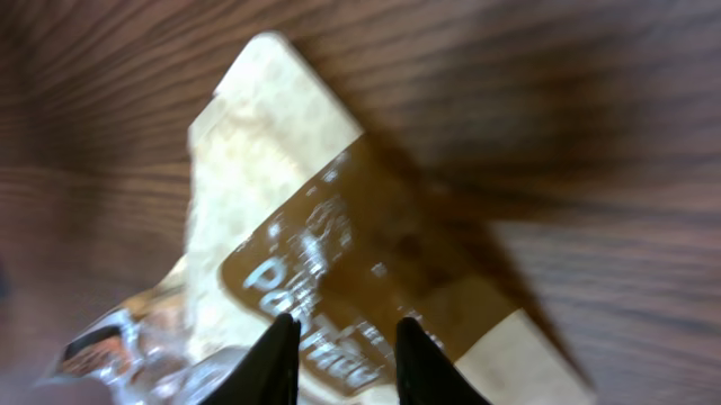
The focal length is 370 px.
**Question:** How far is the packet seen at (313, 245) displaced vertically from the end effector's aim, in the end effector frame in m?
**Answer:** 0.014 m up

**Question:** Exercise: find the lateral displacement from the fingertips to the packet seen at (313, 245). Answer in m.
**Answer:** 0.013 m left

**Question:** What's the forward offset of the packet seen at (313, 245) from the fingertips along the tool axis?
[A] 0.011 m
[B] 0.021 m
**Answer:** [B] 0.021 m

